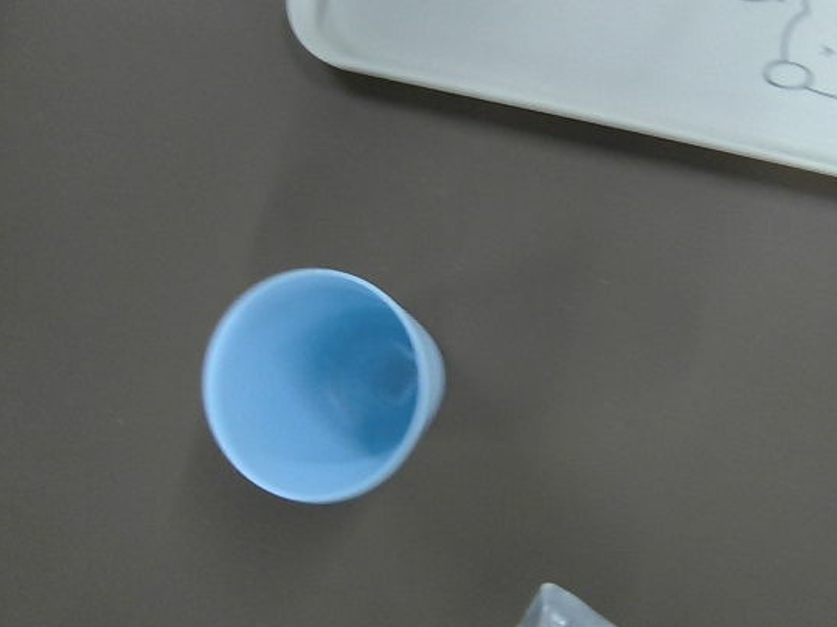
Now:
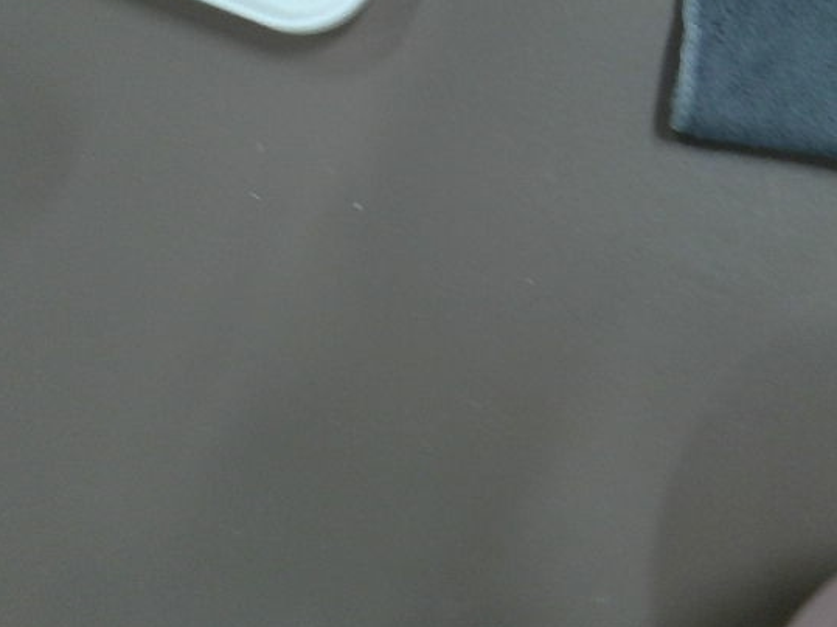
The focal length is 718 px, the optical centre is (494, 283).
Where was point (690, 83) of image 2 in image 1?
out of view
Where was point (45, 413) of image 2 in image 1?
[712, 589]
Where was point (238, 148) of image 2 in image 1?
out of view
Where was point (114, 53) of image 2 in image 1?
[711, 228]
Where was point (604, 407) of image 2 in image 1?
out of view
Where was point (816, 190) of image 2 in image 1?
out of view
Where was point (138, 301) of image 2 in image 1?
[785, 470]
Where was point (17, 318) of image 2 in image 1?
[665, 498]
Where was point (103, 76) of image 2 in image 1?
[705, 252]
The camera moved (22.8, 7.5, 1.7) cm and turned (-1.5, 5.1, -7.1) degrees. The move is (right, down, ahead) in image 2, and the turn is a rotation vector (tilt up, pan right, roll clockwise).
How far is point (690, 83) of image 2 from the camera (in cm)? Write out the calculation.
Same point in image 1: out of view, so can't triangulate
Depth by eye ~ 28.1 cm
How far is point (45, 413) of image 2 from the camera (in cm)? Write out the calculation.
Same point in image 1: (712, 589)
Lens distortion: small
With the camera's turn undone = (712, 589) rotated by (1.5, -5.1, 7.1) degrees = (605, 581)
Shift in x = 605 - 45 = 560 px
Pixels from centre = 605 - 494 = 111 px
Depth = (focal length * move right - pixels from centre * move ahead) / shift = (718 * 22.8 - 111 * 1.7) / 560 = (16370.4 - 188.7) / 560 = 16181.7 / 560 = 28.9 cm
